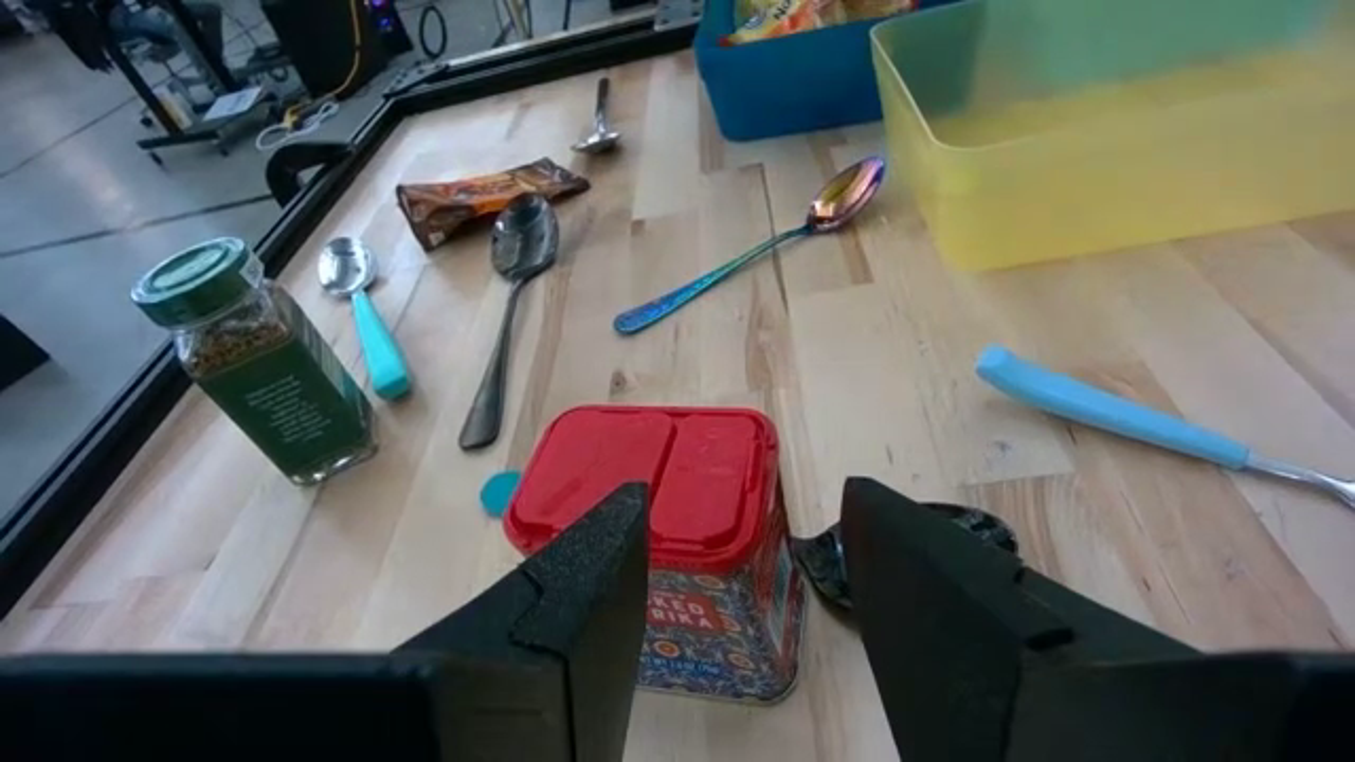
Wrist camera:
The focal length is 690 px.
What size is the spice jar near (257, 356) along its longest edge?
approximately 11.2 centimeters
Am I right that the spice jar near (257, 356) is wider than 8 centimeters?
no
